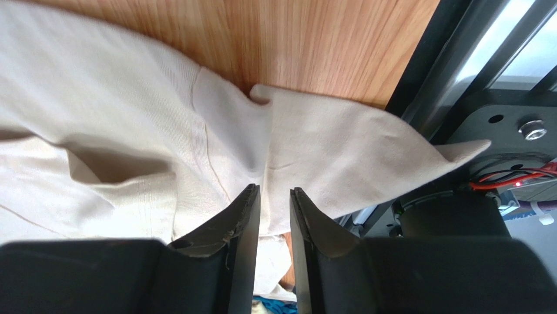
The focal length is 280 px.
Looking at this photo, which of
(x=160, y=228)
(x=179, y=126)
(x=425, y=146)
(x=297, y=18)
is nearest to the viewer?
(x=297, y=18)

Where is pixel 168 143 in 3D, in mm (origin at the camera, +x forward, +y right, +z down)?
(176, -67, -8)

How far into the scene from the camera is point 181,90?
0.12 metres

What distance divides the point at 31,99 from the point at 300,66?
14.3cm

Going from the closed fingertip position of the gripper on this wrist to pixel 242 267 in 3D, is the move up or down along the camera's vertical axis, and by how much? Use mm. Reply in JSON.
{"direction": "down", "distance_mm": 18}

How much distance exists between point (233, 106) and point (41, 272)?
9.1 centimetres

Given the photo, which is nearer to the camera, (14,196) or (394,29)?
(394,29)

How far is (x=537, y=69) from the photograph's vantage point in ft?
0.40

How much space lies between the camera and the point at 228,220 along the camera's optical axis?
0.09 m

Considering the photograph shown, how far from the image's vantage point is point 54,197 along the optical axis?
0.725 ft

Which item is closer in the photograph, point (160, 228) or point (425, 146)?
point (425, 146)

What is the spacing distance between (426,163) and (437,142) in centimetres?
2.7

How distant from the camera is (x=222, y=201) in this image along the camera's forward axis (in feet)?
0.78

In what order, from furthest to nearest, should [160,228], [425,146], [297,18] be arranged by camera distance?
[160,228], [425,146], [297,18]

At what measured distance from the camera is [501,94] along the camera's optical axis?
5.15 inches

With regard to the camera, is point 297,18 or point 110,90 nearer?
point 297,18

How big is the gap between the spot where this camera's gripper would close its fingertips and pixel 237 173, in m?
0.05

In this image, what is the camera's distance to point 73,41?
0.388 ft

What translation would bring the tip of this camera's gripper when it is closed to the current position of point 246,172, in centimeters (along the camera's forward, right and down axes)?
(1.5, -1.6, -0.8)

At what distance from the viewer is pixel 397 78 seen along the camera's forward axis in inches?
5.14

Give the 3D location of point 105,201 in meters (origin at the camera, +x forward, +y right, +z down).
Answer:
(0.190, -0.115, 0.031)

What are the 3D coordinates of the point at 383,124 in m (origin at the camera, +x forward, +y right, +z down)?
(0.145, 0.057, -0.016)

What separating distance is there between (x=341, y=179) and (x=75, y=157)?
0.17 metres

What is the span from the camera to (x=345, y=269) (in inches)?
1.76

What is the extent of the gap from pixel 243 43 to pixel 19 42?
0.10 m

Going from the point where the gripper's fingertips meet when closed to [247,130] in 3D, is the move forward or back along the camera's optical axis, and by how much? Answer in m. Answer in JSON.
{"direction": "back", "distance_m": 0.021}
